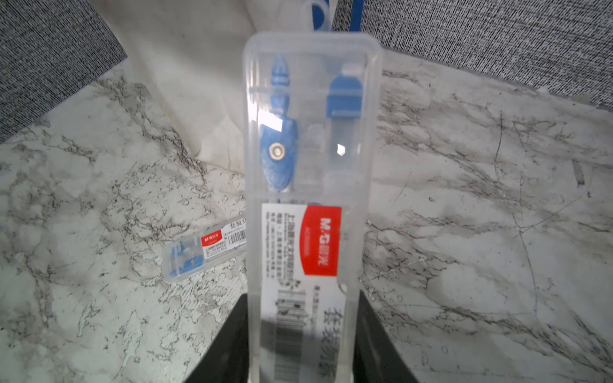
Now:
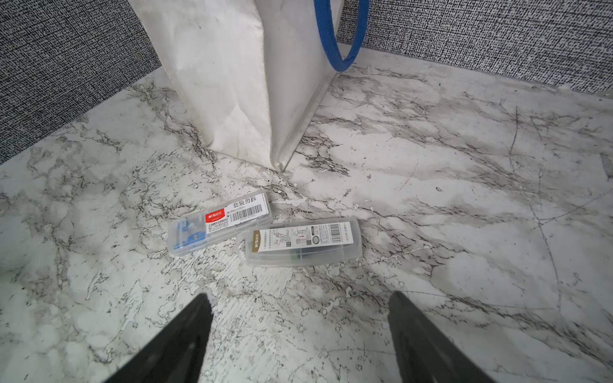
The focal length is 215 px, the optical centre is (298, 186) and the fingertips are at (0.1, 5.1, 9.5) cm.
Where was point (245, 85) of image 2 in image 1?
[236, 97]
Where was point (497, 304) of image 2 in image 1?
[484, 312]
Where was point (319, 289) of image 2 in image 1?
[323, 310]
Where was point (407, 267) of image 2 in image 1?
[404, 281]
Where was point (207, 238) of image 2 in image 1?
[206, 264]
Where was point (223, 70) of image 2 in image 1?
[211, 80]
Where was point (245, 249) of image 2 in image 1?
[247, 271]
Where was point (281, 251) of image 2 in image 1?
[284, 274]
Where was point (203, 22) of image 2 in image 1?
[187, 31]
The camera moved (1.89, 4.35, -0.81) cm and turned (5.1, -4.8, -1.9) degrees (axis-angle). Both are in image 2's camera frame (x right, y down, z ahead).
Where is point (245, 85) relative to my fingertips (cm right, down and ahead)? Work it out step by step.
Match in image 1: (236, 97)
Lens distortion: small
With the camera's turn undone = (236, 97) rotated by (-5.1, 4.8, 1.9) degrees = (259, 119)
Shift in y = 119 - 85 = 34 px
Pixels from centre = 119 - 186 = -67 px
Depth = (focal length * move down - pixels from centre * move ahead) / shift = (215 * 4.35 - (-67) * (-0.81)) / 34 = (935.25 - 54.27) / 34 = 880.98 / 34 = 25.9 cm
Right of the camera: about -6.4 cm
Down from the camera: about -11.3 cm
Offset = (right, down, depth) - fingertips = (-6.4, -11.3, 25.9) - (0.1, 5.1, 9.5) = (-6.5, -16.4, 16.4) cm
Would closing now pinch that exact spot? no
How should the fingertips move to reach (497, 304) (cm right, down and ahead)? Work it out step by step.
Match in image 1: (484, 312)
Lens distortion: small
With the camera's turn undone = (484, 312) rotated by (-5.1, 4.8, 1.9) degrees = (526, 359)
Shift in y = 359 - 304 = 55 px
Pixels from centre = 359 - 186 = 173 px
Depth = (focal length * move down - pixels from centre * move ahead) / shift = (215 * 4.35 - 173 * (-0.81)) / 55 = (935.25 - (-140.13)) / 55 = 1075.38 / 55 = 19.6 cm
Right of the camera: about 18.2 cm
Down from the camera: about 10.1 cm
Offset = (right, down, depth) - fingertips = (18.2, 10.1, 19.6) - (0.1, 5.1, 9.5) = (18.1, 5.0, 10.1) cm
Would closing now pinch that exact spot? no
